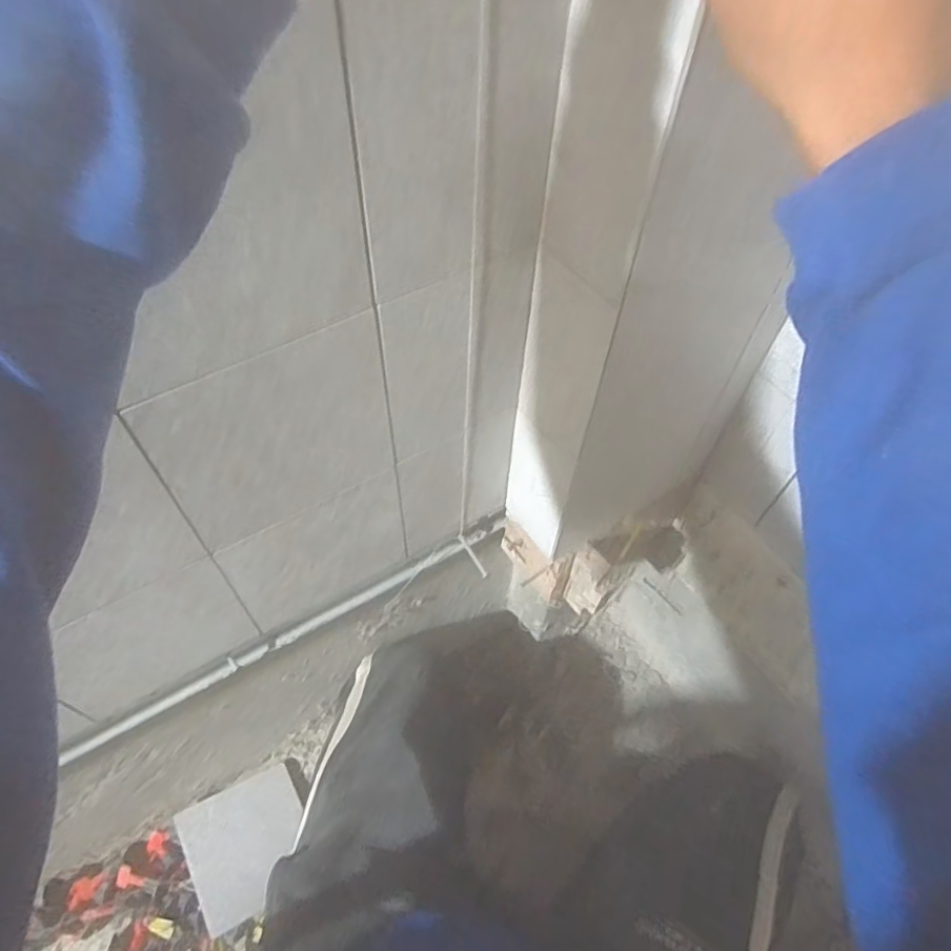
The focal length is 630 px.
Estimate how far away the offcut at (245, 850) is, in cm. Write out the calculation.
Edges: (187, 867), (302, 807)
Actual size ≈ 15.9 cm
Size in pixels = sqrt((302 - 187)^2 + (867 - 807)^2) = 130 px
Depth = focal length * actual size / size in pixels = 630 * 15.9 / 130 = 77.1 cm
